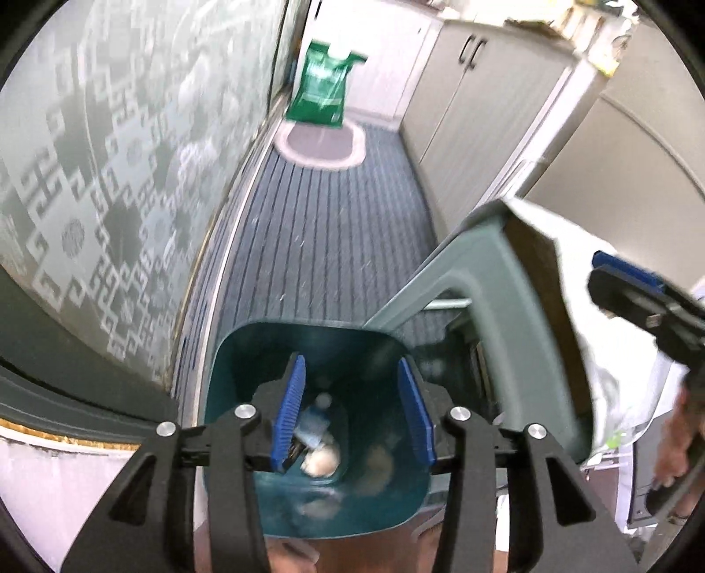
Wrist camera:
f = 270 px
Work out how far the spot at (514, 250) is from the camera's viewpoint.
20.7 centimetres
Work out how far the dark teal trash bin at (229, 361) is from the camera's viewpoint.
27.8 centimetres
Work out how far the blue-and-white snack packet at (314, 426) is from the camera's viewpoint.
44.7 centimetres
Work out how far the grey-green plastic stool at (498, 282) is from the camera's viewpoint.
22.0 centimetres
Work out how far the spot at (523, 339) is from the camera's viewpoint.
18.9 centimetres
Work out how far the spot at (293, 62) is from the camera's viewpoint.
98.0 centimetres
